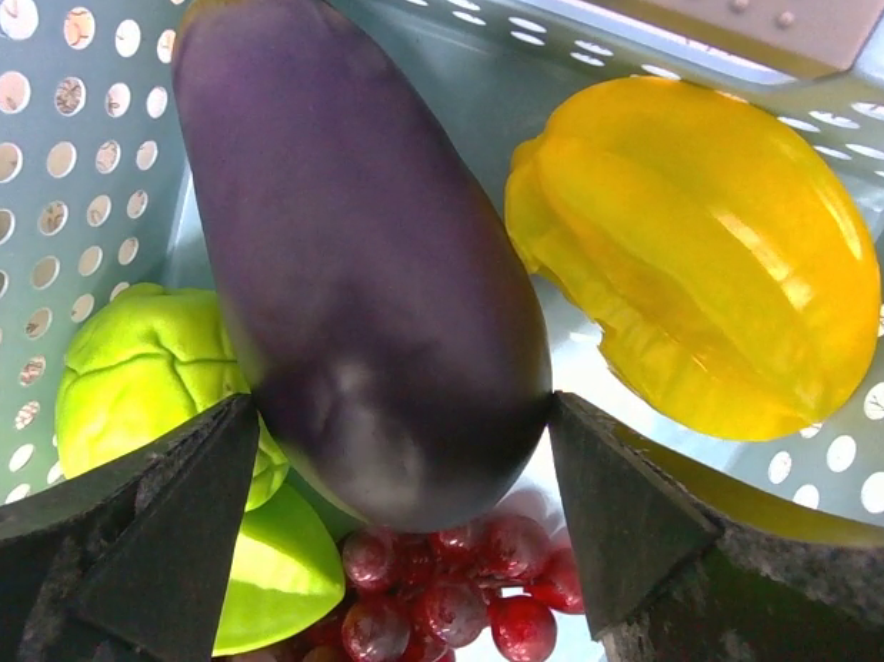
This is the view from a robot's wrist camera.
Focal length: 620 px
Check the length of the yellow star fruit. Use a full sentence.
End to end, the yellow star fruit spans about 92 millimetres.

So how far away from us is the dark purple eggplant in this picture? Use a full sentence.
The dark purple eggplant appears at a camera distance of 121 millimetres.

